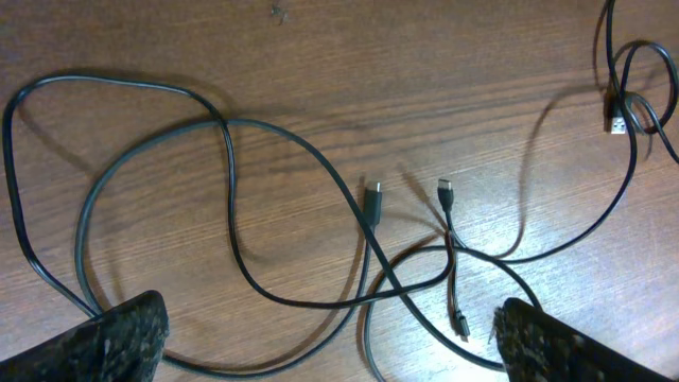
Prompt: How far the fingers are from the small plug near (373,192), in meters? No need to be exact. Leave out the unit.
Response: 0.15

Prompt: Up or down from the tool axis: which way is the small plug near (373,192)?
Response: down

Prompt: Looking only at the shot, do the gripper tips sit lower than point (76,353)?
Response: no

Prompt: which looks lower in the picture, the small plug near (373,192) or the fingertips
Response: the fingertips

